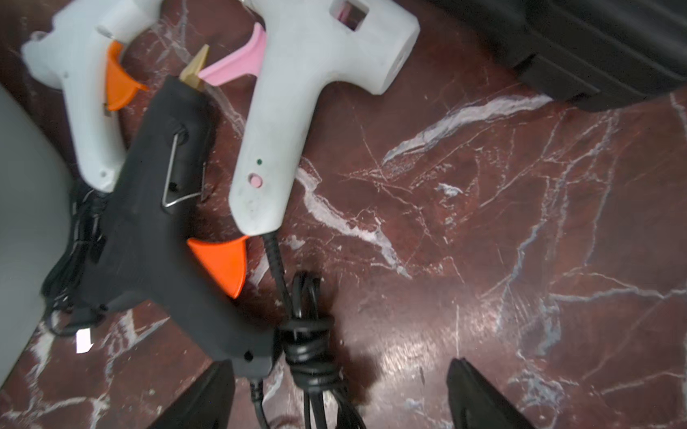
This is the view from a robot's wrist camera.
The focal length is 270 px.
- more remote of point 73,245 and point 256,152: point 73,245
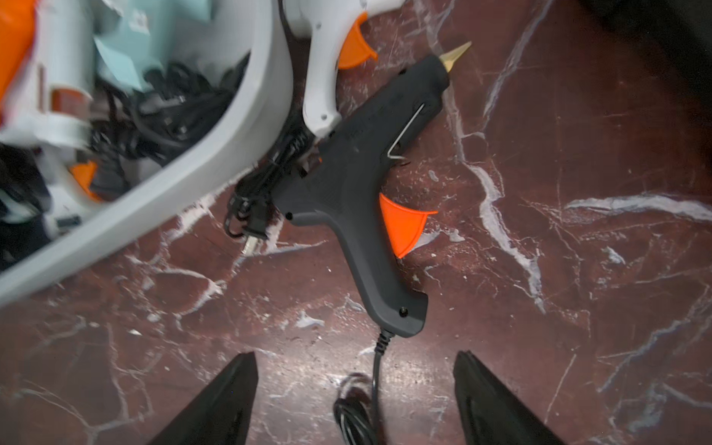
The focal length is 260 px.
- more remote of point 403,318 and point 413,340: point 413,340
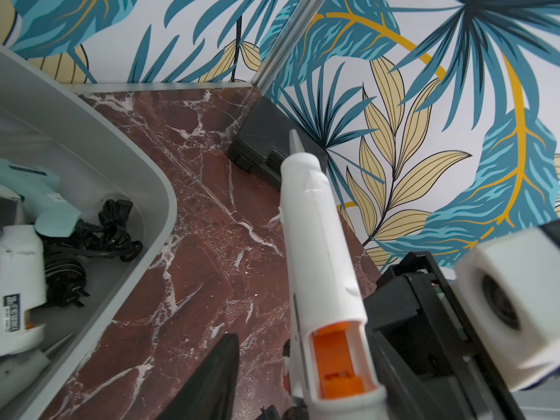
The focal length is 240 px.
- more remote of point 298,307 and point 412,68: point 412,68
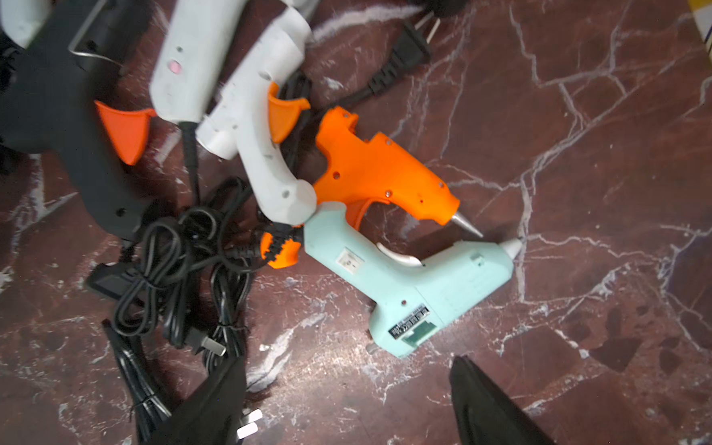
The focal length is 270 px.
- more remote of point 286,387 and point 179,429: point 286,387
